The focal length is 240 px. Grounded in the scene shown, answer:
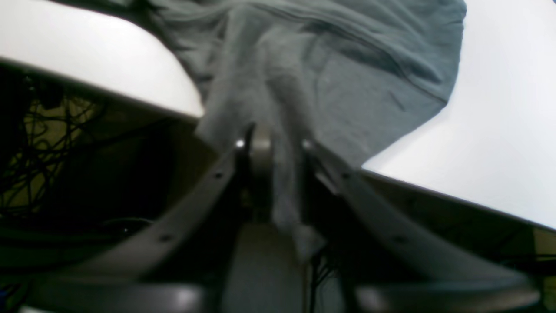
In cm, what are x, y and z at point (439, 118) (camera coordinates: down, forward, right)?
(-3.5, 21.8, 14.8)

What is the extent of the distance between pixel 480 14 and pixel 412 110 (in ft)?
0.791

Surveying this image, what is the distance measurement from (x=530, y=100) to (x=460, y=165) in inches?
7.45

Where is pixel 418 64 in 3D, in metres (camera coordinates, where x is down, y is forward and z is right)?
(-0.084, 0.214, 0.125)

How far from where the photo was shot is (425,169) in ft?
0.633

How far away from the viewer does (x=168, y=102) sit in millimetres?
142

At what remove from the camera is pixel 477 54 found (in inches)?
10.98

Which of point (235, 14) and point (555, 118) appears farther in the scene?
point (555, 118)

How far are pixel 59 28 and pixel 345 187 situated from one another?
0.585ft

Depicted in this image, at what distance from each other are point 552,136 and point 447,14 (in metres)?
0.198

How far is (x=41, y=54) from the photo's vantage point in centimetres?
12.7

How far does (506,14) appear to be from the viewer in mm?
340

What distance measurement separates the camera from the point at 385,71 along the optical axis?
20.5 centimetres

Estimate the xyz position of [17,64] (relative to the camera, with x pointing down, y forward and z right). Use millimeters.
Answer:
(-49, 123, -139)

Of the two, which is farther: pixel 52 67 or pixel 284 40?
pixel 284 40

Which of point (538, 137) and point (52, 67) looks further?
point (538, 137)

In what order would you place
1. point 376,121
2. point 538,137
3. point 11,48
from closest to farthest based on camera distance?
1. point 11,48
2. point 376,121
3. point 538,137

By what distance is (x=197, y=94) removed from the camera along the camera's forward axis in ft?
0.491

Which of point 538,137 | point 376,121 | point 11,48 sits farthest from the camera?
point 538,137

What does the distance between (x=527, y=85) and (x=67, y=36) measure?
47.0 centimetres

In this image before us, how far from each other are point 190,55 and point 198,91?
24 millimetres

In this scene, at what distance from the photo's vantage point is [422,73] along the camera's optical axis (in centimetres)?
21.6

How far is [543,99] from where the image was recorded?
305 mm
